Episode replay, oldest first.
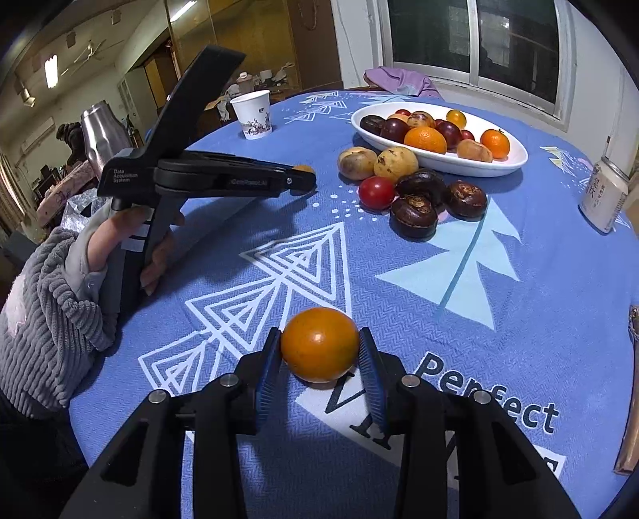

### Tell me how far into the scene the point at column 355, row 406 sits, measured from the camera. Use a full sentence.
Along the camera's viewing axis, the point at column 355, row 406 is 112 millimeters out.

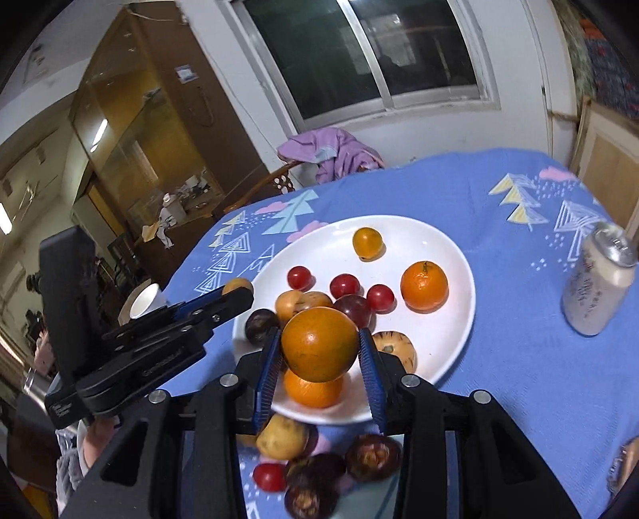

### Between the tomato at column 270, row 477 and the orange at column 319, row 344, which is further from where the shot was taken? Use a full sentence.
Depth comparison of the orange at column 319, row 344 and the tomato at column 270, row 477: the farther is the tomato.

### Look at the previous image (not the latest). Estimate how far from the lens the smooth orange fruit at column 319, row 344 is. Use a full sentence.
The smooth orange fruit at column 319, row 344 lies at roughly 102 millimeters from the camera.

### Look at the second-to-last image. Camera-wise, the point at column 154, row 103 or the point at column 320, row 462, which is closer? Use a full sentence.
Of the two, the point at column 154, row 103 and the point at column 320, row 462, the one nearest the camera is the point at column 320, row 462.

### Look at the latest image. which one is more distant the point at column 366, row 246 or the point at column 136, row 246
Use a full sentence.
Measured from the camera, the farther of the point at column 366, row 246 and the point at column 136, row 246 is the point at column 136, row 246.

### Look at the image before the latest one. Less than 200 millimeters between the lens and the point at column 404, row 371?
Yes.

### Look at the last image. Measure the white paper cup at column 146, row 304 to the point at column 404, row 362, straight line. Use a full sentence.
The straight-line distance between the white paper cup at column 146, row 304 and the point at column 404, row 362 is 385 millimeters.

